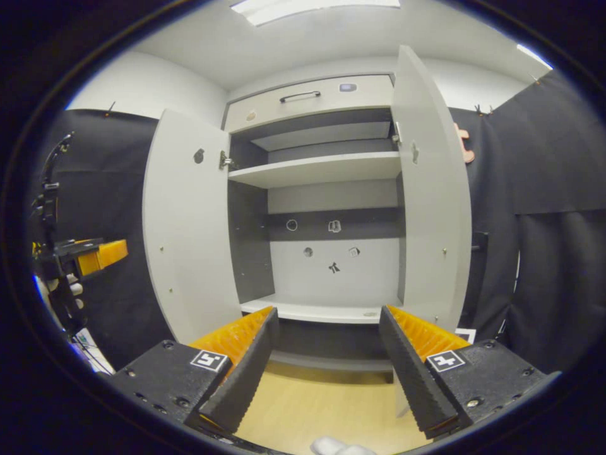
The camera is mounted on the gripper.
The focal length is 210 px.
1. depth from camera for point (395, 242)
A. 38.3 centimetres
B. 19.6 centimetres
A. 38.3 centimetres
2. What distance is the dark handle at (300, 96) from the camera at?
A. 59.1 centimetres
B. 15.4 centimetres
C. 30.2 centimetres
C. 30.2 centimetres
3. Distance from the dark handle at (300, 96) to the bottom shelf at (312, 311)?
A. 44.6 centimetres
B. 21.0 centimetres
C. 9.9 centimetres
A. 44.6 centimetres
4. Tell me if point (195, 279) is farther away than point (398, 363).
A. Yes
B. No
A. Yes
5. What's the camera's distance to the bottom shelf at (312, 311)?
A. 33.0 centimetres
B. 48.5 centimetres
A. 33.0 centimetres
